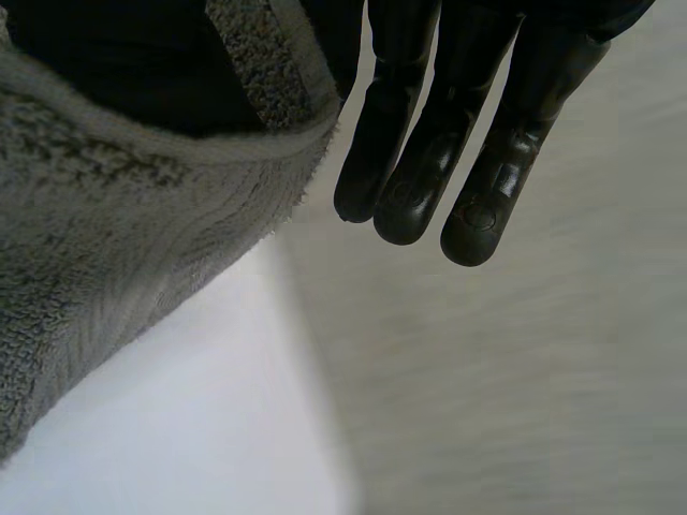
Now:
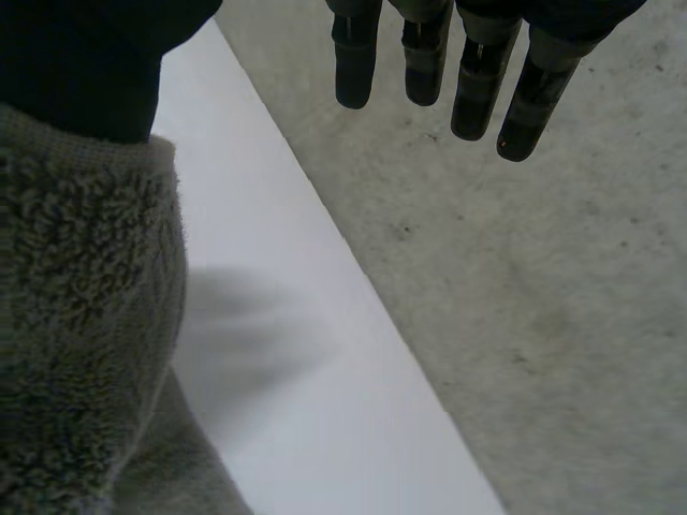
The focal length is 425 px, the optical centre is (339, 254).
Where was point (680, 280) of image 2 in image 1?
[491, 315]
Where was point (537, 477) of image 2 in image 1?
[355, 433]
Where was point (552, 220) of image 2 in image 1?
[415, 243]
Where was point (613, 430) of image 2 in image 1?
[415, 411]
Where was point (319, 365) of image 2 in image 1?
[186, 333]
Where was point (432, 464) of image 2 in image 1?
[270, 414]
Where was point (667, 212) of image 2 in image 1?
[498, 261]
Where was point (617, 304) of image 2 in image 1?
[444, 321]
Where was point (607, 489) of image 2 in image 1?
[399, 449]
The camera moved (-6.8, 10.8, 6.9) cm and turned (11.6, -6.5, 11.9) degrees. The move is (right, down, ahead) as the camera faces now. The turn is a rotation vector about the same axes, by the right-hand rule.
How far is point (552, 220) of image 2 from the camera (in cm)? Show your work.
Same point in image 1: (415, 243)
Lens distortion: small
Corrected for the turn = (415, 243) rotated by (-11.6, 6.5, -11.9) degrees = (472, 309)
Shift in y = 309 - 220 = 89 px
Pixels from centre = 309 - 254 = 55 px
Depth = (focal length * move down - pixels from centre * move ahead) / shift = (425 * 10.8 - 55 * 6.9) / 89 = (4590 - 379.5) / 89 = 4210.5 / 89 = 47.3 cm
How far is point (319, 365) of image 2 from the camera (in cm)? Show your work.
Same point in image 1: (186, 333)
Lens distortion: small
Corrected for the turn = (186, 333) rotated by (-11.6, 6.5, -11.9) degrees = (259, 449)
Shift in y = 449 - 365 = 84 px
Pixels from centre = 449 - 254 = 195 px
Depth = (focal length * move down - pixels from centre * move ahead) / shift = (425 * 10.8 - 195 * 6.9) / 84 = (4590 - 1345.5) / 84 = 3244.5 / 84 = 38.6 cm
